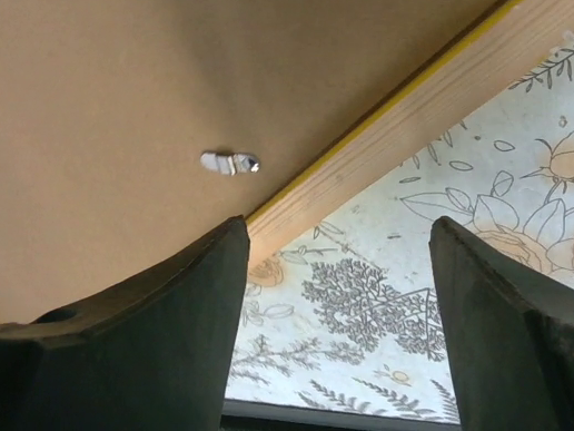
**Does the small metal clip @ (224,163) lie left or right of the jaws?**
It's left for the small metal clip @ (224,163).

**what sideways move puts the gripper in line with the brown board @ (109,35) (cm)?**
Roughly 8.0 centimeters to the left for the brown board @ (109,35).

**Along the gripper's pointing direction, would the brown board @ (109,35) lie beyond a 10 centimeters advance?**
no

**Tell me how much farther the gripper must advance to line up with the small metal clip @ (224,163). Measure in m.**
0.036 meters from the fingertips.

